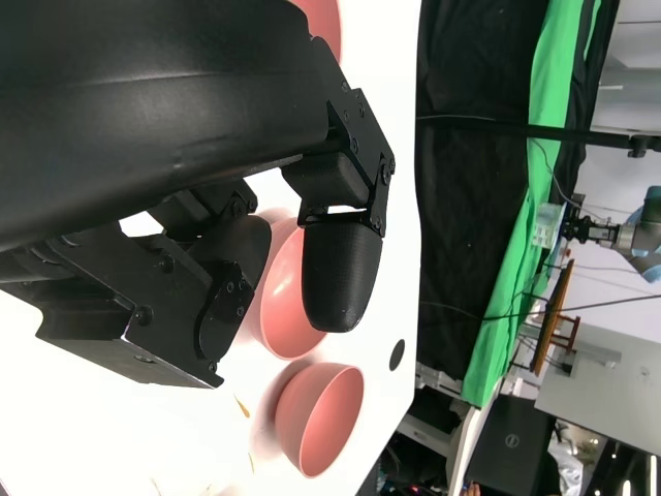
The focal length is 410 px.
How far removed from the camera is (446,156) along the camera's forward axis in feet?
2.975

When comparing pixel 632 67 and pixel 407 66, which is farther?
pixel 632 67

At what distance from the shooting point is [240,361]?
1.196 feet

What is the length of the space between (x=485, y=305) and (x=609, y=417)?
73.8 cm

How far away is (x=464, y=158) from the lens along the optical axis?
34.93 inches

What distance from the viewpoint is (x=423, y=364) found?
4.003 ft

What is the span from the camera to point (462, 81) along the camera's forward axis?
802 millimetres

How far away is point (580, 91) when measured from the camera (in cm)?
104.0

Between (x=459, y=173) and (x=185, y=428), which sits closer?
(x=185, y=428)

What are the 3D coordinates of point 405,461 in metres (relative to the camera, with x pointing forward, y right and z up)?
(1.497, 0.255, -0.785)

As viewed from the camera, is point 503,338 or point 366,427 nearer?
point 366,427

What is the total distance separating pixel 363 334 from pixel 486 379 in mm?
696

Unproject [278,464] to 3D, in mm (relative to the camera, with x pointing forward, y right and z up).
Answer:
(460, -65, -245)

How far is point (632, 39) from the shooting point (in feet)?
4.491

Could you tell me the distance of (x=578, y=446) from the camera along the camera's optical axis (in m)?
1.573

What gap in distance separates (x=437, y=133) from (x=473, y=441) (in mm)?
1123

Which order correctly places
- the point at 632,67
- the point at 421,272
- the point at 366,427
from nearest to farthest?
the point at 366,427
the point at 421,272
the point at 632,67

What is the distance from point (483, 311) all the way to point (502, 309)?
0.046 metres

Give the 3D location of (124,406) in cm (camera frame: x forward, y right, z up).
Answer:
(27.4, -14.3, -10.7)

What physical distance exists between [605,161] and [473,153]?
93.0cm

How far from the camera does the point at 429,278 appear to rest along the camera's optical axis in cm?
107.5

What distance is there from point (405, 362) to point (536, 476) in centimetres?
106.1

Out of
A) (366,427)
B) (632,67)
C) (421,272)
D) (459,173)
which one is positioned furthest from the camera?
(632,67)
